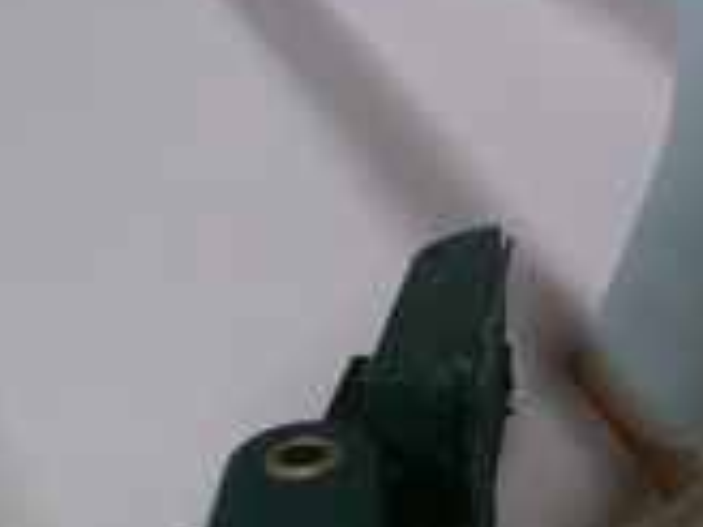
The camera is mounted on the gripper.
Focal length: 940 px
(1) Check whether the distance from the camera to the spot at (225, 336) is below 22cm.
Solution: yes
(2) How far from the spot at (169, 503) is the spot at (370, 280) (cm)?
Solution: 3.3cm
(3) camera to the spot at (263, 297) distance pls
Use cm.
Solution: 11.5cm
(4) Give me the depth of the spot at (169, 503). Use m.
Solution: 0.099m
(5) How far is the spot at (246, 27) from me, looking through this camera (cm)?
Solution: 15.6cm
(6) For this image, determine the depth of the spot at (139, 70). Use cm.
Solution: 15.4cm
